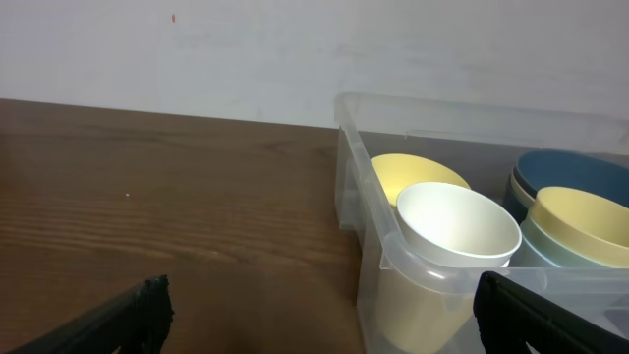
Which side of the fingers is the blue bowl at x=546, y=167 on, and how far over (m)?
Right 0.287 m.

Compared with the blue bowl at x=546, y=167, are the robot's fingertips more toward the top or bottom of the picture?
Bottom.

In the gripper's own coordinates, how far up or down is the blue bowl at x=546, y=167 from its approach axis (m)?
Down 0.090 m.

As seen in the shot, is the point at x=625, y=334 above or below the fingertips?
Below.

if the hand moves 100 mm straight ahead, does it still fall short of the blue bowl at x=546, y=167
Yes.

